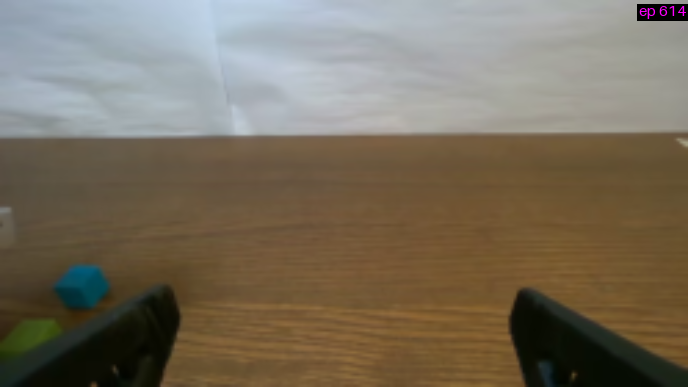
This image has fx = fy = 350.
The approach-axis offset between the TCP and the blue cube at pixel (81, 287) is 15.7cm.
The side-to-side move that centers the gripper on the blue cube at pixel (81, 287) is 23.3cm left.
